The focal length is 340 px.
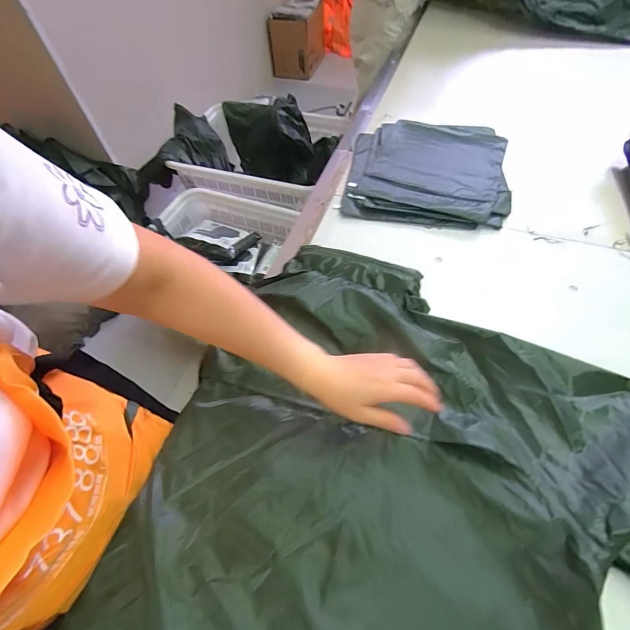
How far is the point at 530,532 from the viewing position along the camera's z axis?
0.359 metres

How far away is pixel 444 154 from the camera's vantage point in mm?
787

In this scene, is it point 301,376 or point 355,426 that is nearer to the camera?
point 301,376

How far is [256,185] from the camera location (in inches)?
56.55

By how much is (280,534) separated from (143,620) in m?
0.155

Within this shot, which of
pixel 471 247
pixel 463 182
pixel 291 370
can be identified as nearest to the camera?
pixel 291 370

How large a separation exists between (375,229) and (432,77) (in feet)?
2.851

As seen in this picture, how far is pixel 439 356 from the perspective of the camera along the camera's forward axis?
47.8 centimetres

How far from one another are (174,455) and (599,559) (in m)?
0.478

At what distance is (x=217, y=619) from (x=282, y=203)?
1.368 m

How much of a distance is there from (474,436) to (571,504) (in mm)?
109

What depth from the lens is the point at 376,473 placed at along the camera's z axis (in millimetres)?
418

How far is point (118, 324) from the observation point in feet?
4.722

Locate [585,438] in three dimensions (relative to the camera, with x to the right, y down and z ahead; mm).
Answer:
(326, 149, 409)

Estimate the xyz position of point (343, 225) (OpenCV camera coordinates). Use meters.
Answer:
(0.055, -0.177, 0.668)

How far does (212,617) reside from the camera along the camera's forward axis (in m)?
0.341

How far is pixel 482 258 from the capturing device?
623 millimetres

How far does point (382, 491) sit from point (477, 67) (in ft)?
4.463

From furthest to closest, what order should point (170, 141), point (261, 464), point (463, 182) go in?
point (170, 141), point (463, 182), point (261, 464)

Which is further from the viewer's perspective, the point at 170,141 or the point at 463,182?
the point at 170,141

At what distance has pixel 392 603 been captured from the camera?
0.351 metres

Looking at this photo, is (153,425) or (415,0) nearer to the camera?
(153,425)

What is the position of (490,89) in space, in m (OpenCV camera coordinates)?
(0.599, -0.771, 1.163)
